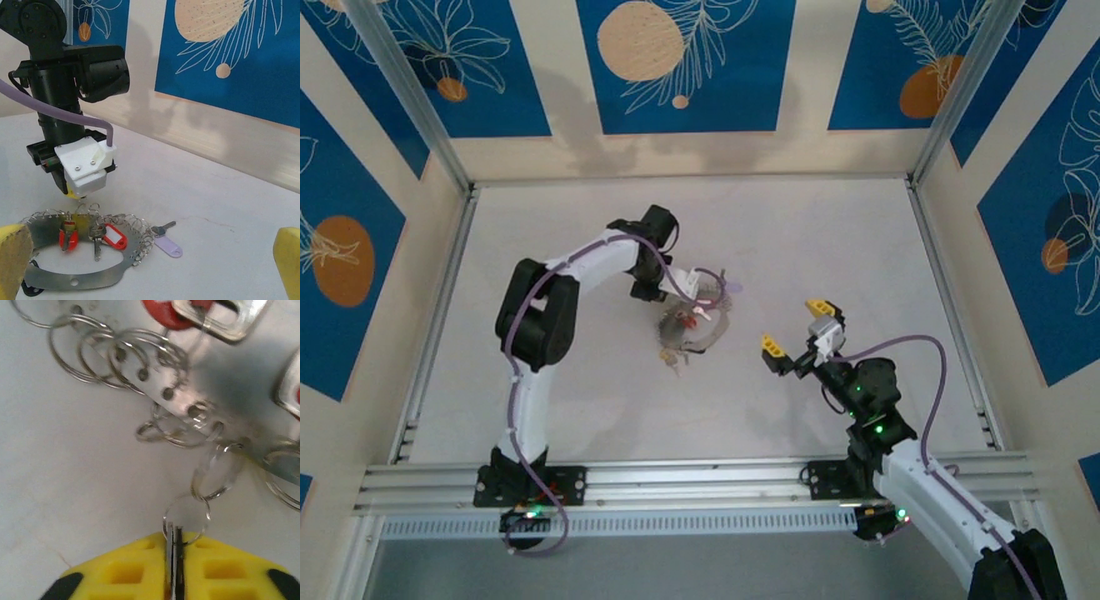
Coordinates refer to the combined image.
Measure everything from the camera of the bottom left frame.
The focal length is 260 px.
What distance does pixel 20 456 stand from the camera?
0.115 meters

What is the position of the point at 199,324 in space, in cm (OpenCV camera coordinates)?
(1.5, -3.7, 7.4)

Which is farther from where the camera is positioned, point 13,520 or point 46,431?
point 13,520

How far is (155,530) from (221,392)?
2.52 inches

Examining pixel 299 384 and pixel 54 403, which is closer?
pixel 299 384

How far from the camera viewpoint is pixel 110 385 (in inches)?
3.65

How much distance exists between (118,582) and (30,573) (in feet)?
0.301

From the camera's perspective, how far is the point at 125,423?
9.7cm

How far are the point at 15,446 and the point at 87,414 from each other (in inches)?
1.53

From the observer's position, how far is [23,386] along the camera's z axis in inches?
4.07

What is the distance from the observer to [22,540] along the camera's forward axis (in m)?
0.133

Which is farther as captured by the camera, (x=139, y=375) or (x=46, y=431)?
(x=46, y=431)

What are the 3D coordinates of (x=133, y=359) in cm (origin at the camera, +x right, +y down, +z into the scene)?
(-0.5, -2.9, 8.4)

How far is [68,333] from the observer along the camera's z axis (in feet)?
0.301

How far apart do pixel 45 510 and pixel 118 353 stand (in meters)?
0.080

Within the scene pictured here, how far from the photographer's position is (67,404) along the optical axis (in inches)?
3.97

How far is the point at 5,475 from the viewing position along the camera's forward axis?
12.1 cm

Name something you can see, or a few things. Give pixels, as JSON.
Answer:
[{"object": "small split ring", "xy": [185, 514]}]
